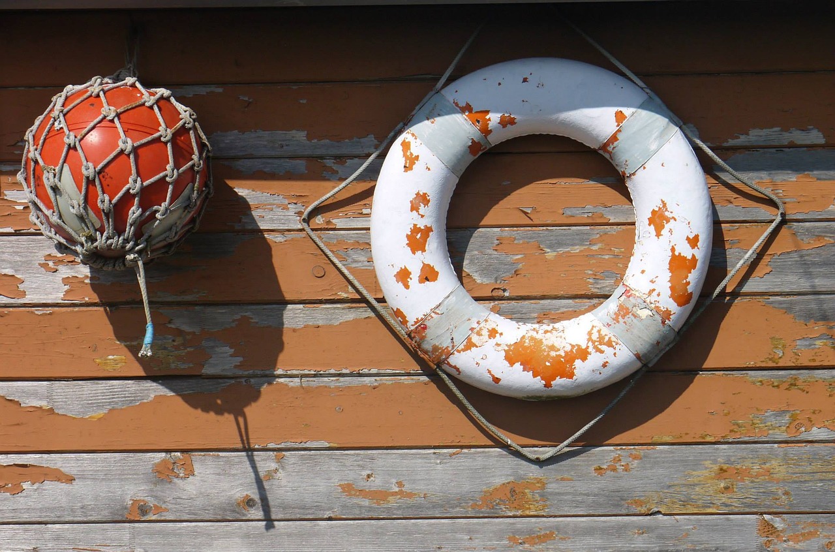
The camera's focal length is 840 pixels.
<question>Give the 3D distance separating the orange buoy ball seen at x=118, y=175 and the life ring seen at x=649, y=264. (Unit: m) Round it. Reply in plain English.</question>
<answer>approx 1.1 m</answer>
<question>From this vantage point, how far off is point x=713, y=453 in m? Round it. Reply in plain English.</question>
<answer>Depth: 1.9 m.</answer>
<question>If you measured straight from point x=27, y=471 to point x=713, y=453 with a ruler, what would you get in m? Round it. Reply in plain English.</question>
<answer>The distance is about 1.6 m.</answer>
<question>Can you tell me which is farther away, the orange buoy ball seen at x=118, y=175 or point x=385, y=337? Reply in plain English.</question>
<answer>Probably point x=385, y=337.</answer>
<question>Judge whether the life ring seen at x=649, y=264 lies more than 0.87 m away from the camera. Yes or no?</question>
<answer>Yes</answer>
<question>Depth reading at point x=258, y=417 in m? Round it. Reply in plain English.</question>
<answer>Looks like 1.9 m.</answer>
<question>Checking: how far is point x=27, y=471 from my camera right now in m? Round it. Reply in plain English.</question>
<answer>The depth is 1.9 m.</answer>
